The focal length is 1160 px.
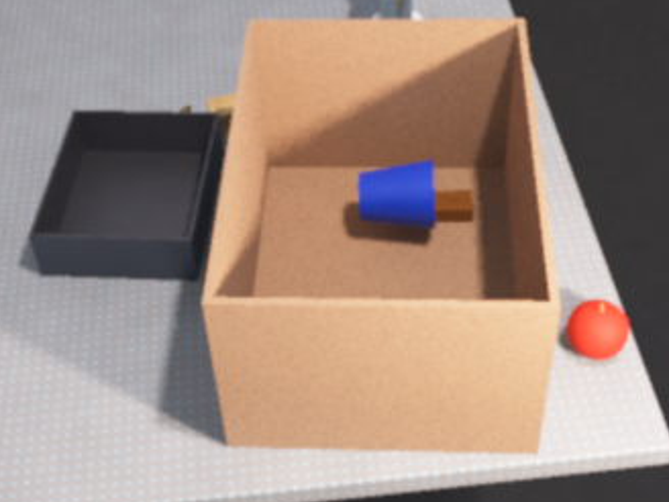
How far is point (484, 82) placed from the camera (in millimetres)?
1294

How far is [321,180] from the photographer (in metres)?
1.388

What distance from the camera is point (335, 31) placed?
124.9 centimetres

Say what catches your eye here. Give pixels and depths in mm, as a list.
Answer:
- block (453, 207): 1323 mm
- bin (129, 196): 1381 mm
- cup (398, 194): 1257 mm

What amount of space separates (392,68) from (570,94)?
1.664 metres

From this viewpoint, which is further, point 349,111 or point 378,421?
point 349,111

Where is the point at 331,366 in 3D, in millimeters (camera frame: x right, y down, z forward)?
(-3, 102, 1042)

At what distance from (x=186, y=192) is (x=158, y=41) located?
310 mm

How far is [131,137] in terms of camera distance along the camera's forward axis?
141.8cm

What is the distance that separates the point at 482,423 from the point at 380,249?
0.281 meters

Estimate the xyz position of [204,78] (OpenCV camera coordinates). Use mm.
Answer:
(-173, -231, 1530)

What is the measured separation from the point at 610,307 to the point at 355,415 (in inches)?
11.32

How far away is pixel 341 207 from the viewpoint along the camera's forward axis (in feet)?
4.453

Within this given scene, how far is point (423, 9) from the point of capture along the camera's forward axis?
161.6 cm

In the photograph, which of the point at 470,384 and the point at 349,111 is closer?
the point at 470,384

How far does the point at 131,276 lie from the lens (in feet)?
4.247

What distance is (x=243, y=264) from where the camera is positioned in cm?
118.8
